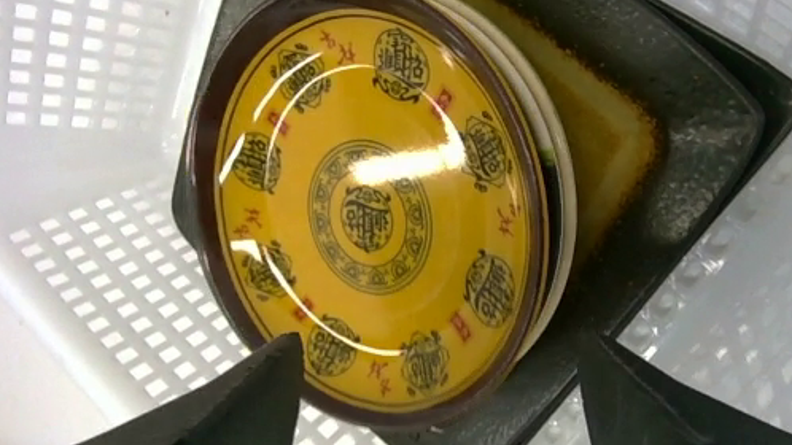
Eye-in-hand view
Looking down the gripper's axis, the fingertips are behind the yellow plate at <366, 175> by 78 millimeters.
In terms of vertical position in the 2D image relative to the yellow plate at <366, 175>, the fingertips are further down.
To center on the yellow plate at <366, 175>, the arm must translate left.
